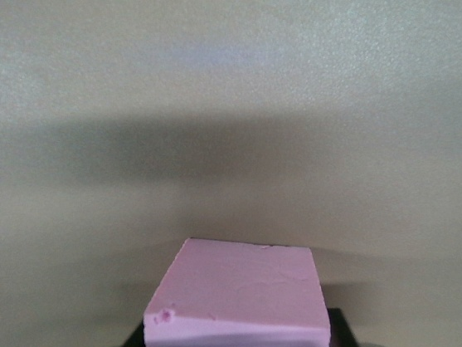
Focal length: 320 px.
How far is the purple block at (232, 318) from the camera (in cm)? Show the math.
True size ≈ 6.0 cm
Opposite edges: (143, 318), (328, 318)
Apparent size = 328 − 143 = 185 px
Depth = focal length × true size ÷ apparent size = 320 × 6.0 ÷ 185 = 10.4 cm
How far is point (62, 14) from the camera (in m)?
0.128
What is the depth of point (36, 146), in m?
0.144
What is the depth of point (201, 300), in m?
0.109
